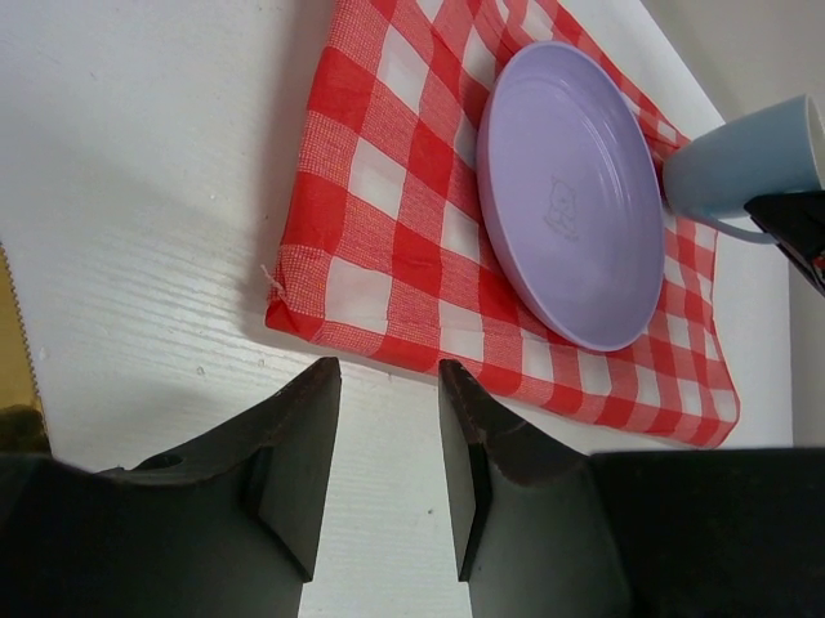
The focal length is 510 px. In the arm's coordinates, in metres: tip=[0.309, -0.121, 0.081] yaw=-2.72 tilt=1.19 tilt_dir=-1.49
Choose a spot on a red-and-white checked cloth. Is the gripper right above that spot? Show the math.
Red-and-white checked cloth: at (388, 276)
Going straight down, the gripper lands at: (282, 381)
Error right in the image ≈ 0.037 m
Error up in the image ≈ 0.046 m
Image right, in the arm's axes = (cos(yaw), sin(yaw)) = (cos(-2.72), sin(-2.72)) = (-0.912, -0.409)
Image up, in the arm's axes = (-sin(yaw), cos(yaw)) = (0.409, -0.912)
Move = error right × image right + error up × image up = 0.037 × (-0.912, -0.409) + 0.046 × (0.409, -0.912) = (-0.015, -0.057) m
Target = tip + move = (0.309, -0.121) + (-0.015, -0.057) = (0.294, -0.178) m
Length of the move = √((-0.015)² + (-0.057)²) = 0.059 m
Lined up (within 0.02 m)? 0.059 ≥ 0.02, so no
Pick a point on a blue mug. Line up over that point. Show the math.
Blue mug: at (768, 151)
Going straight down, the gripper lands at: (282, 381)
Error right in the image ≈ 0.321 m
Error up in the image ≈ 0.168 m
Image right, in the arm's axes = (cos(yaw), sin(yaw)) = (cos(-2.72), sin(-2.72)) = (-0.912, -0.409)
Image up, in the arm's axes = (-sin(yaw), cos(yaw)) = (0.409, -0.912)
Move = error right × image right + error up × image up = 0.321 × (-0.912, -0.409) + 0.168 × (0.409, -0.912) = (-0.224, -0.285) m
Target = tip + move = (0.309, -0.121) + (-0.224, -0.285) = (0.085, -0.406) m
Length of the move = √((-0.224)² + (-0.285)²) = 0.362 m
Lined up before moving (within 0.02 m)? 0.362 ≥ 0.02, so no
